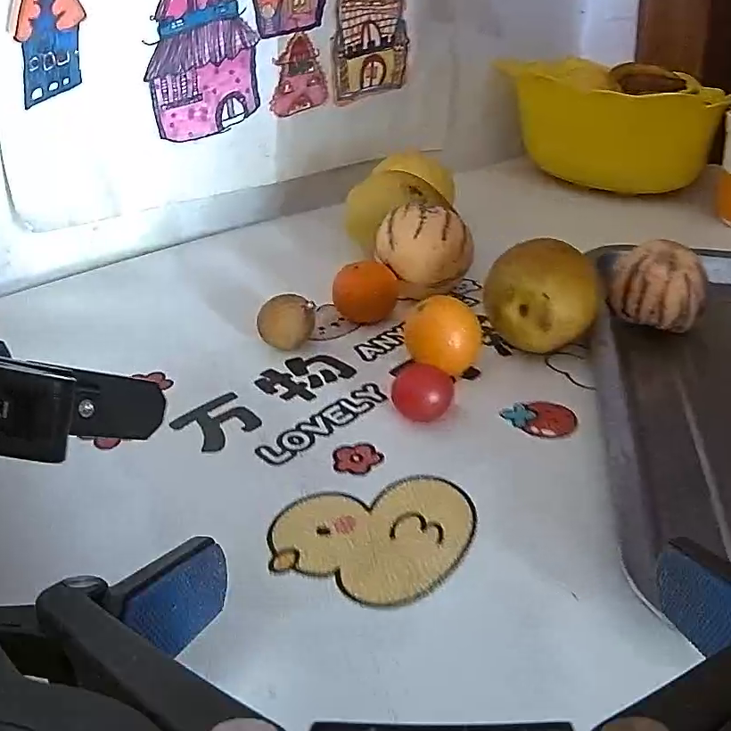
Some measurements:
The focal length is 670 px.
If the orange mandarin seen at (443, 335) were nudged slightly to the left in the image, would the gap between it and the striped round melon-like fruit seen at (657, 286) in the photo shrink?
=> no
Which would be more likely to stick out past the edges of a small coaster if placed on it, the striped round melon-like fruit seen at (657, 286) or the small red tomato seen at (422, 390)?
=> the striped round melon-like fruit
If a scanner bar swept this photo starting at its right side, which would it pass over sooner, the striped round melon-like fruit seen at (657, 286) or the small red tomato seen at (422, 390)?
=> the striped round melon-like fruit
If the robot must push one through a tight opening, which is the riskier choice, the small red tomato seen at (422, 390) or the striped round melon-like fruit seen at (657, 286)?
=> the striped round melon-like fruit
